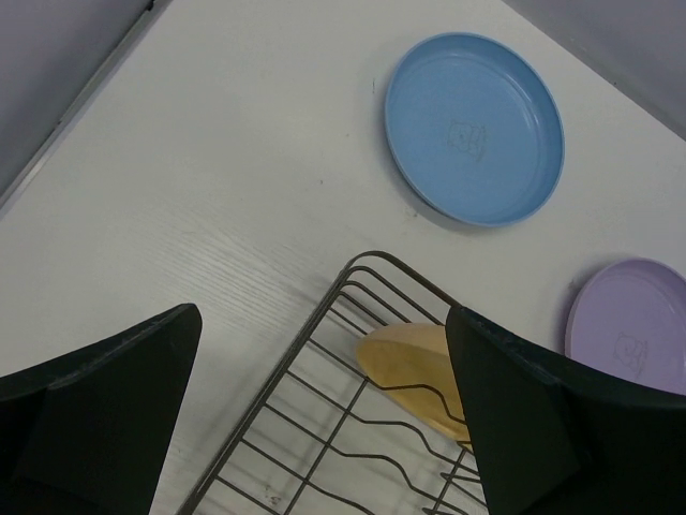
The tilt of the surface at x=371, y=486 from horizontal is 1°.
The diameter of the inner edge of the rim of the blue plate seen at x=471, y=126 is 183 millimeters.
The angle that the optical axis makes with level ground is 71°.
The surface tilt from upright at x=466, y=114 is 88°.
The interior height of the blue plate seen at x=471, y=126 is 19 millimeters.
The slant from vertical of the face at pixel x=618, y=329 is 88°.
